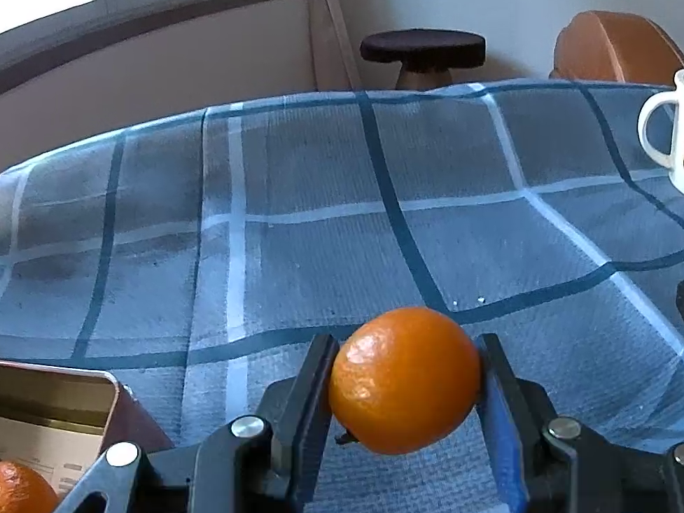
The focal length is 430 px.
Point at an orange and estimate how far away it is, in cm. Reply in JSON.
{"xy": [406, 378], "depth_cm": 9.3}
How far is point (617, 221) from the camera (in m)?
0.280
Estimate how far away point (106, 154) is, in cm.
28.6
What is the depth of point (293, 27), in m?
2.009
